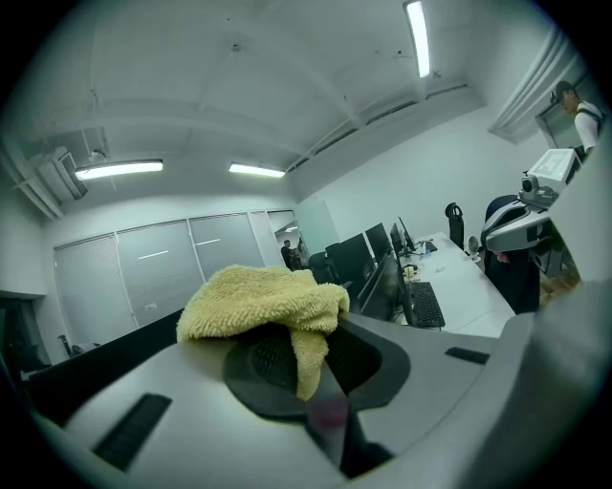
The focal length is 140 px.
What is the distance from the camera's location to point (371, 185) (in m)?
2.95

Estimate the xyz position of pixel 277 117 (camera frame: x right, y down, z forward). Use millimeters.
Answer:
(-559, -2270, 2154)

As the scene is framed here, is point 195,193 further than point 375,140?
No

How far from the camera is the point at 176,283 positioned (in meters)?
1.65

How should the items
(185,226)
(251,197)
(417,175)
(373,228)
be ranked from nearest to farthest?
(373,228), (185,226), (417,175), (251,197)

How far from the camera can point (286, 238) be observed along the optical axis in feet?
11.82

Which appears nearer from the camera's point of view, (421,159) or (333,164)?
(421,159)

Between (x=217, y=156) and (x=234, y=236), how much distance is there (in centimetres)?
178.6

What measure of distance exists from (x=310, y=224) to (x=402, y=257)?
2.67 meters

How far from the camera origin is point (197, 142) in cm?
191.8

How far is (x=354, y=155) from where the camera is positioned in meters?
3.05

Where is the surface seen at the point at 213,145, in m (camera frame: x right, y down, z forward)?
(-1.809, -1.832, 2.179)

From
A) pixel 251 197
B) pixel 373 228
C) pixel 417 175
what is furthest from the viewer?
pixel 251 197

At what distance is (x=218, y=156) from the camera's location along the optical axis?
2507mm

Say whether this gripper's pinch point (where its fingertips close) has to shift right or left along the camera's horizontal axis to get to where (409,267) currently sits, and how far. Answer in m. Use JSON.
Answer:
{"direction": "right", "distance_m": 0.870}

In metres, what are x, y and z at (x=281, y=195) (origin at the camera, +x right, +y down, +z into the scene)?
(-0.740, -1.278, 3.892)

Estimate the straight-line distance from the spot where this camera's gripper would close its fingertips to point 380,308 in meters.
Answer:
0.58

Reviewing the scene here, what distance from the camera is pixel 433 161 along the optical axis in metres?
2.11

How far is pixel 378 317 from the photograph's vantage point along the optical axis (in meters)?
0.51

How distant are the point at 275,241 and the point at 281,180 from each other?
1.96 metres

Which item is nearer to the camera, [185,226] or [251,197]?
[185,226]

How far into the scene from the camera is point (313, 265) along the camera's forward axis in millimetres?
1708

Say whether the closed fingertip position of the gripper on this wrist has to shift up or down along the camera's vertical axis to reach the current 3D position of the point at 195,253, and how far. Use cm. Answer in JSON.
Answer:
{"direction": "down", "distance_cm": 15.2}

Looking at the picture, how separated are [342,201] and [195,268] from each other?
10.870 ft

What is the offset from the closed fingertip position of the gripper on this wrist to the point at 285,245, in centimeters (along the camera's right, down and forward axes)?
(-56.4, 7.0, 338.7)

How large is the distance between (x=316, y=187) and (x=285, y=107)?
6.896 feet

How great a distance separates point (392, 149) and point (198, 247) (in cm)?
420.0
